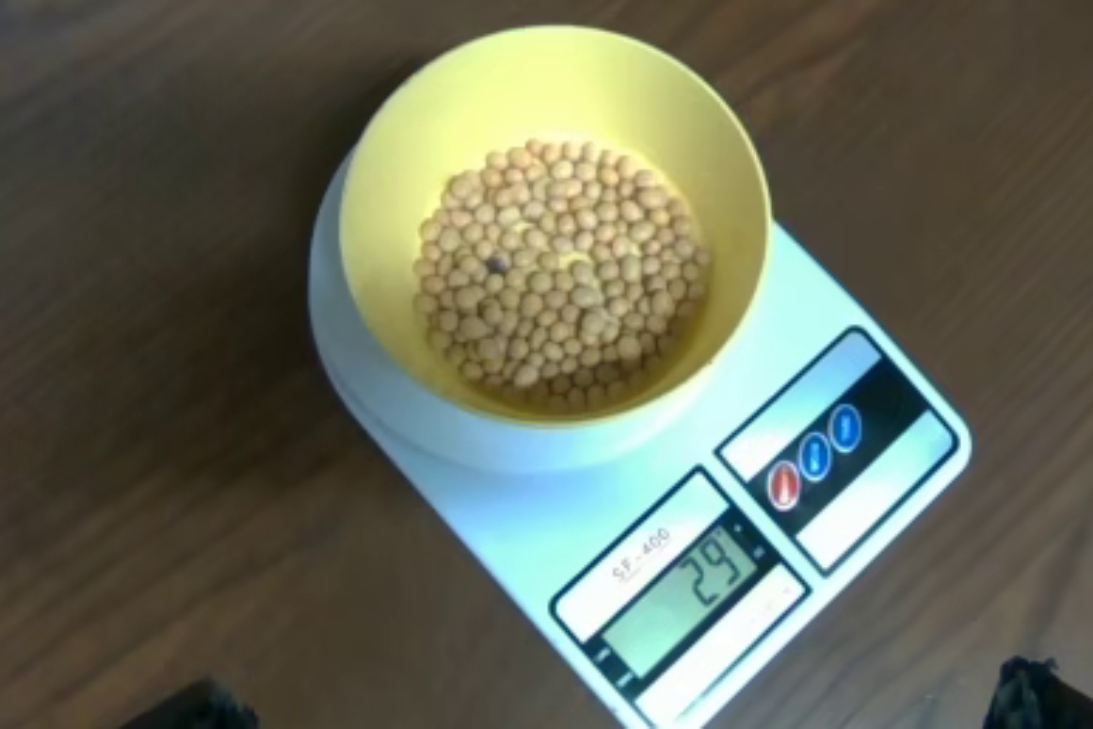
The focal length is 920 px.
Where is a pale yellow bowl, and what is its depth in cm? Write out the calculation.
Pixel: (549, 80)
Opposite edges: (346, 191), (764, 260)
Size in pixels = sqrt((764 - 346)**2 + (260 - 191)**2) = 424 px
Actual size ~ 11.8 cm
Distance from the camera = focal length * actual size / size in pixels = 920 * 11.8 / 424 = 25.6 cm
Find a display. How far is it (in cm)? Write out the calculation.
Pixel: (713, 566)
Opposite edges: (623, 653), (738, 545)
Size in pixels = sqrt((738 - 623)**2 + (653 - 545)**2) = 158 px
Actual size ~ 5.0 cm
Distance from the camera = focal length * actual size / size in pixels = 920 * 5.0 / 158 = 29.1 cm
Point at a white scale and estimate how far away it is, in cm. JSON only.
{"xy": [667, 532], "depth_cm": 29.7}
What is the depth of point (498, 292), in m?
0.285
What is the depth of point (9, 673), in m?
0.300
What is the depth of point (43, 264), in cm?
33.4
